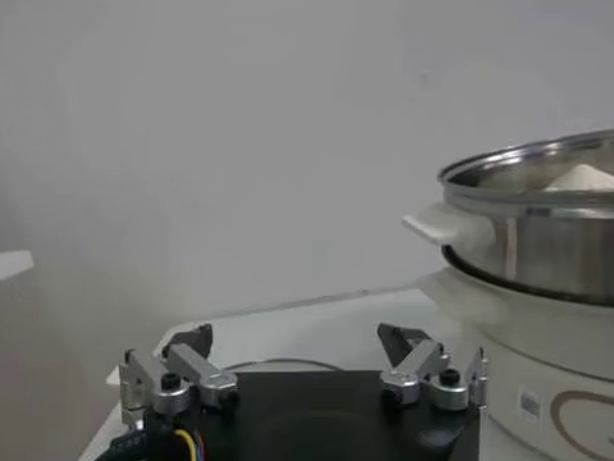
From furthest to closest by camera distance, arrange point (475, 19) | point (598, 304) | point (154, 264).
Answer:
point (154, 264) > point (475, 19) > point (598, 304)

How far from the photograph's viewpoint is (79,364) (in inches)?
30.29

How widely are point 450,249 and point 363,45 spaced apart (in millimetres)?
372

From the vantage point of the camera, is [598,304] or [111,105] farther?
[111,105]

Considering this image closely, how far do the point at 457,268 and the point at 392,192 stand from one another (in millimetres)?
334

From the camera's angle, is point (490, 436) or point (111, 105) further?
point (111, 105)

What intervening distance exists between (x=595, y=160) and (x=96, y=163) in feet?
2.22

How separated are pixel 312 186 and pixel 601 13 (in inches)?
18.06

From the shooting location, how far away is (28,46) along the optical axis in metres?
0.61

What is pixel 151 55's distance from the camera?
2.039 ft

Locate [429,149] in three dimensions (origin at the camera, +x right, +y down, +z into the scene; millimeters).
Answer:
(184, -124, 663)

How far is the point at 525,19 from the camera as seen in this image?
0.61 meters

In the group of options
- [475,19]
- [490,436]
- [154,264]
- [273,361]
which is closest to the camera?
[490,436]

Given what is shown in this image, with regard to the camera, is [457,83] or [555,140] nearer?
[555,140]

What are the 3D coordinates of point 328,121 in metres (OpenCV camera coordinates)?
(0.030, -0.166, 0.650)

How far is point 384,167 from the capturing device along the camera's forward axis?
671 millimetres

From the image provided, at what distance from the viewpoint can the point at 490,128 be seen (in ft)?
2.15

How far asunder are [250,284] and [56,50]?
47.9cm

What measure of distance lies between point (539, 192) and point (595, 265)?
0.176 feet

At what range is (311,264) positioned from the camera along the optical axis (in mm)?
716

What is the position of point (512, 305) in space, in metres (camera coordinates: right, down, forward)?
(0.147, 0.054, 0.315)

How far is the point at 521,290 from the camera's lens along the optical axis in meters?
0.30

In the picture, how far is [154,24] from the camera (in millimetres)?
610
